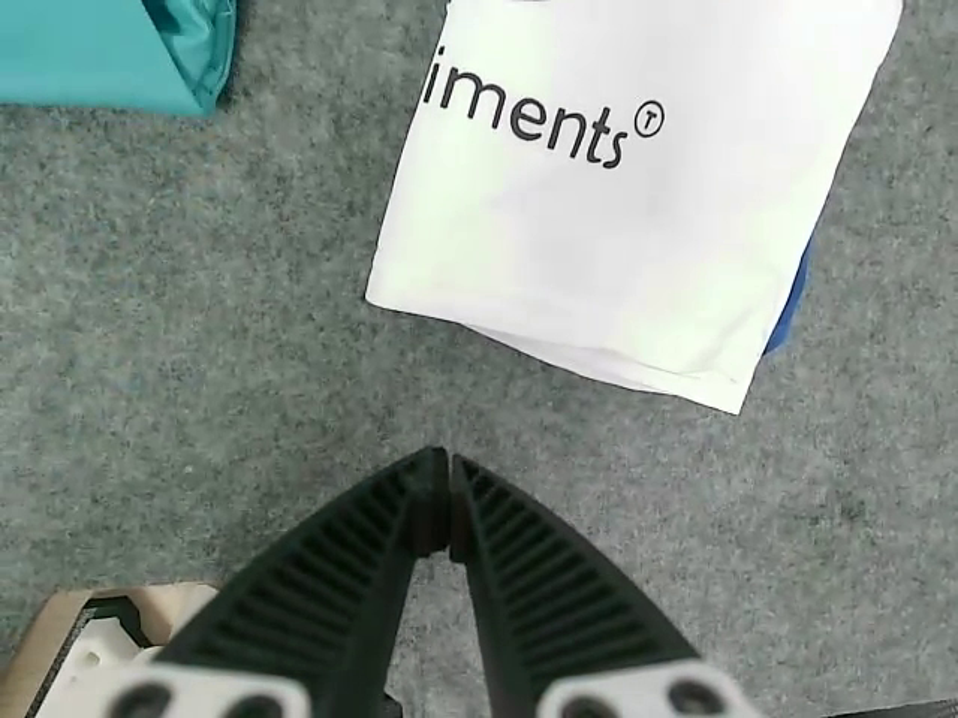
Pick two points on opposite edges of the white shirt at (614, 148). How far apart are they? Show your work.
Physical size ≈ 14.0 cm
Opposite edges: (420, 88), (820, 213)
Apparent size = sqrt((820 - 420)^2 + (213 - 88)^2) = 419 px
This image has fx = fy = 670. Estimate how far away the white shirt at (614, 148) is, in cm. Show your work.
Distance from the camera = focal length * physical size / apparent size = 670 * 14.0 / 419 = 22.4 cm
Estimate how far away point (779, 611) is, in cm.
30.5
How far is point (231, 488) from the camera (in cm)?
24.7
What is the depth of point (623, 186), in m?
0.230
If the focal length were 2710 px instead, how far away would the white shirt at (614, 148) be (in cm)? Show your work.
Distance from the camera = focal length * physical size / apparent size = 2710 * 14.0 / 419 = 90.5 cm
